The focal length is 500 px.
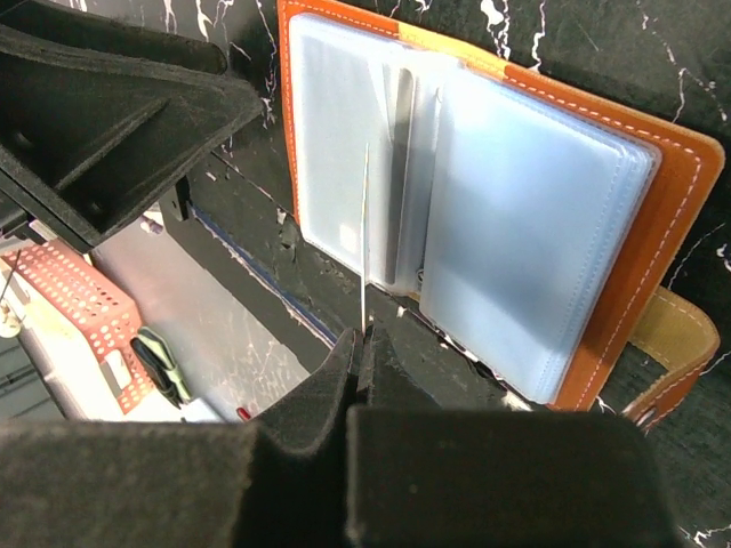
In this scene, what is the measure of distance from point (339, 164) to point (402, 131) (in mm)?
37

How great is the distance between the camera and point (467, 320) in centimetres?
17.1

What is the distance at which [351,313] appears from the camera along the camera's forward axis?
0.270 m

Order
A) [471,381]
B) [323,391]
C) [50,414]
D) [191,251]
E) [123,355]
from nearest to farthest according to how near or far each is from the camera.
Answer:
[323,391] → [471,381] → [191,251] → [123,355] → [50,414]

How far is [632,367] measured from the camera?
14.8 centimetres

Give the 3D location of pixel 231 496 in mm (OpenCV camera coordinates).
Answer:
(-9, 15, 34)

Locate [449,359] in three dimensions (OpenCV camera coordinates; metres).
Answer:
(0.038, 0.038, 0.222)

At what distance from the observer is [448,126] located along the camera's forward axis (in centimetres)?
14.5

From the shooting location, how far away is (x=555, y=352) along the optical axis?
0.145m

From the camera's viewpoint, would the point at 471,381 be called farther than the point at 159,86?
Yes

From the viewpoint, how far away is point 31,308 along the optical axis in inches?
34.01

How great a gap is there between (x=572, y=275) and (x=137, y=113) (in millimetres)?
154

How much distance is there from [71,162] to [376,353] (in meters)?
0.130

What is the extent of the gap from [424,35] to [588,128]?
6.4 cm

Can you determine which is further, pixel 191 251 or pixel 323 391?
pixel 191 251

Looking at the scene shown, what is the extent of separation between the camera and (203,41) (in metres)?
0.234

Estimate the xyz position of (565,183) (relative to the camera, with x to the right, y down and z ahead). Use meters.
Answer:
(0.049, -0.022, 0.119)

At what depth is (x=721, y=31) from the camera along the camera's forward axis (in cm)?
9.7

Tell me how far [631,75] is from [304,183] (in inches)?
5.32

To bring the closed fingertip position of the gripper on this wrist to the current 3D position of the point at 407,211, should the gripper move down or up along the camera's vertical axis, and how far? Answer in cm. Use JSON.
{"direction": "up", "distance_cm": 4.1}

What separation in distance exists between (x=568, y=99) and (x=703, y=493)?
0.423 ft

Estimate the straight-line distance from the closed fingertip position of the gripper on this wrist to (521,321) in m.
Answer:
0.049

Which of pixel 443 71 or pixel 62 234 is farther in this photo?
pixel 62 234

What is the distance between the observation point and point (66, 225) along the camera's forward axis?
0.577 feet

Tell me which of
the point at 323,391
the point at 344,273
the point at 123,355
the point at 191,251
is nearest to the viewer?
the point at 323,391

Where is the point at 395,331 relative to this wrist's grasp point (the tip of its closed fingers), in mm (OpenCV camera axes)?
(15, 9, 95)

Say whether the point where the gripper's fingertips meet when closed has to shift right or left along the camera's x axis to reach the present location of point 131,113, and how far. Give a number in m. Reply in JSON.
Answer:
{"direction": "left", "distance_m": 0.081}
